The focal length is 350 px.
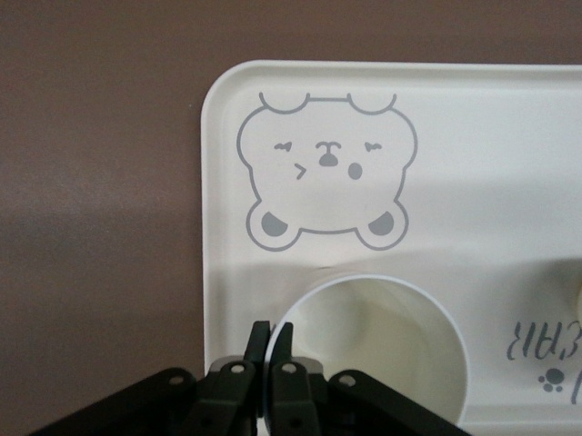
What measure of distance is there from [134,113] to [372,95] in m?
0.137

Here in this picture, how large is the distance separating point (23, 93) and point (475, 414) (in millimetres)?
326

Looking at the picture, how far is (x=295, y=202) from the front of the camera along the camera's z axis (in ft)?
0.667

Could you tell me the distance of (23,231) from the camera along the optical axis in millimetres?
202

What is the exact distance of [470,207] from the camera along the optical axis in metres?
0.208

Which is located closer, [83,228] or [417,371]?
[417,371]

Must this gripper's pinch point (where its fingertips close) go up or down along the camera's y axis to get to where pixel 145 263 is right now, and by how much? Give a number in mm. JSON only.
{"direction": "up", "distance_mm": 38}

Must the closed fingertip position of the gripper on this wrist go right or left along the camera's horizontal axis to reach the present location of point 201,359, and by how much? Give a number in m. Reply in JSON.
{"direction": "left", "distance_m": 0.045}

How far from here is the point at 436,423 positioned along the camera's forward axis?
91mm

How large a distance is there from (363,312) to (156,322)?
12.1cm

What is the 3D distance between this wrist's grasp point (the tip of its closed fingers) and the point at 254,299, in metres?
0.046

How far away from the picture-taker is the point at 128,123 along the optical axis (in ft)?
0.659

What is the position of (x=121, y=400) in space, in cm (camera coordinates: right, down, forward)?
(-5.0, 5.1, 10.1)

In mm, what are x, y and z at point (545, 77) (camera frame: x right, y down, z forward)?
(146, -84, 203)

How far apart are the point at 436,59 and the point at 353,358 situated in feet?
0.598

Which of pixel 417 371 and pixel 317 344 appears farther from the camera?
pixel 317 344

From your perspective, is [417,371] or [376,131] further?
[376,131]

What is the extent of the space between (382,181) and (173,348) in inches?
6.20

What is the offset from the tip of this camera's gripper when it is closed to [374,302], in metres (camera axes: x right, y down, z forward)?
(0.057, -0.016, 0.040)

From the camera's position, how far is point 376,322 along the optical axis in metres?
0.204

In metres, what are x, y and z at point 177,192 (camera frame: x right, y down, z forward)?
(-0.067, -0.017, 0.204)

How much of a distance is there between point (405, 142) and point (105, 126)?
173mm

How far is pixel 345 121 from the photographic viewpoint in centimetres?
20.2

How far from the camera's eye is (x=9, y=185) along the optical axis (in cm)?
20.0

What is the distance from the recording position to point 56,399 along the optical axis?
207mm
